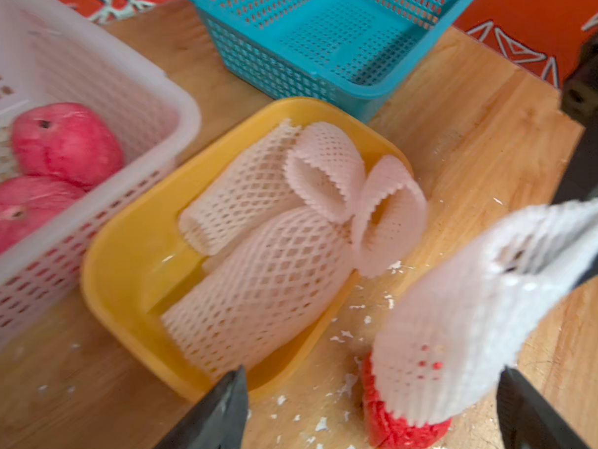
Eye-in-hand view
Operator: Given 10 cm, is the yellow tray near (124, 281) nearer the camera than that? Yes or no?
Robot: No
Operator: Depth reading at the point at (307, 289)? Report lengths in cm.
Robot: Somewhere near 22.4 cm.
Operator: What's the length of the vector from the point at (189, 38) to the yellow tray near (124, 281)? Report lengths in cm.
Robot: About 33.7 cm.
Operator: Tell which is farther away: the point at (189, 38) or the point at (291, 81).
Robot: the point at (189, 38)
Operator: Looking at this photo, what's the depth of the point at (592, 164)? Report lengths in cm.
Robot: 11.2 cm or so.
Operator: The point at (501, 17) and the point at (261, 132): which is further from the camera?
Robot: The farther one is the point at (501, 17).
